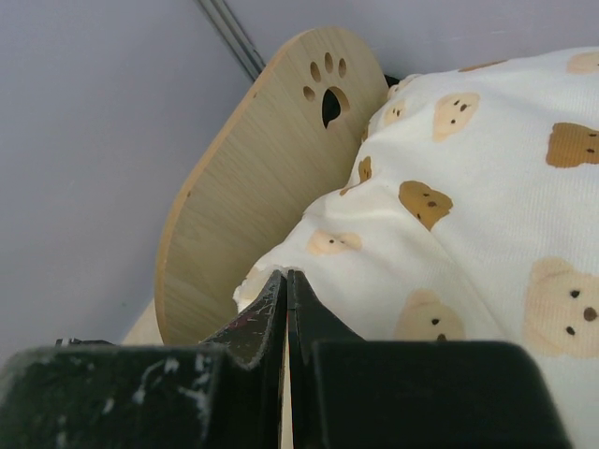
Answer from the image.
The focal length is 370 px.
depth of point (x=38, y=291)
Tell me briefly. Looks like 57.8 cm.
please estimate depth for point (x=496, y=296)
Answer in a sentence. The camera is 15.9 cm from point (x=496, y=296).
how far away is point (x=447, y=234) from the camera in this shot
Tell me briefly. Approximately 18.9 cm.
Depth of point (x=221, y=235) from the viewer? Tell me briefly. Depth: 28.2 cm.
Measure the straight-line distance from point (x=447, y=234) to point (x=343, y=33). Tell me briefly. 27.7 cm or so.
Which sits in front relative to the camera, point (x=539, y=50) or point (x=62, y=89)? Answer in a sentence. Point (x=539, y=50) is nearer the lens.
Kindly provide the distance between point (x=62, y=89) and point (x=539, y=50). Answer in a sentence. That's roughly 66.5 cm.
